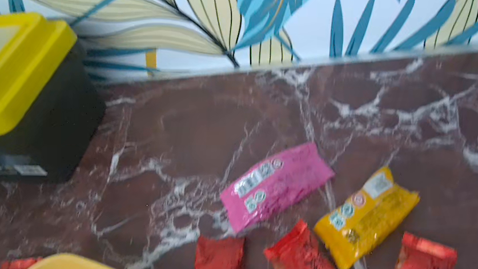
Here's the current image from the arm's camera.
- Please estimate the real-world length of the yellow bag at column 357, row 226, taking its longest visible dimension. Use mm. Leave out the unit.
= 89
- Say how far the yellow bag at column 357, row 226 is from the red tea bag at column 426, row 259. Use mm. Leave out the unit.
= 63
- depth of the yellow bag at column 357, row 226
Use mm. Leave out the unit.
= 357
